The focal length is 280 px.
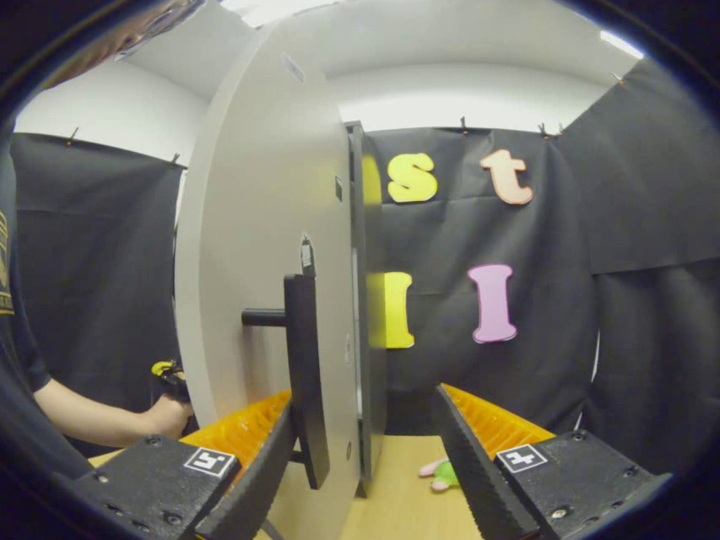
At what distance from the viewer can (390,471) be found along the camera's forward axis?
2.015ft

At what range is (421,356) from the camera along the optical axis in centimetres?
96.2

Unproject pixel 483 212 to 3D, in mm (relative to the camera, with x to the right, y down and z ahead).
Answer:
(511, -280, 1023)

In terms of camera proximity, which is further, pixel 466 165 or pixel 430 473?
pixel 466 165

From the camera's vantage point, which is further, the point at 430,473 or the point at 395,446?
the point at 395,446

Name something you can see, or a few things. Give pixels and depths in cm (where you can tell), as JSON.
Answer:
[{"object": "pale grey cabinet door", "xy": [257, 256], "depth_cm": 17.4}, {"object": "wooden tabletop", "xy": [400, 518]}]

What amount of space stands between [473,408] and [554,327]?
1020mm

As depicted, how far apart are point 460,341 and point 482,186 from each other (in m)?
0.748

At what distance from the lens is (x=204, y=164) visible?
123mm

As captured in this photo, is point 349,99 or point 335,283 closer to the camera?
point 335,283

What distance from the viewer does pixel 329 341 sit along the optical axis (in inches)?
13.14

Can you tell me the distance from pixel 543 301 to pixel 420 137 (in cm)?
100.9

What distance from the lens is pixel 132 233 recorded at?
2.689 ft

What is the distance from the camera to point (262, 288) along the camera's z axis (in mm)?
177

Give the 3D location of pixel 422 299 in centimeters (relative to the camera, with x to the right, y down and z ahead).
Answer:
(24.1, 12.5, 101.4)

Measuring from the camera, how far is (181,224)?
0.118 meters

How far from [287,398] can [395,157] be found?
1.267 metres

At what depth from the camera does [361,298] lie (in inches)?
19.32
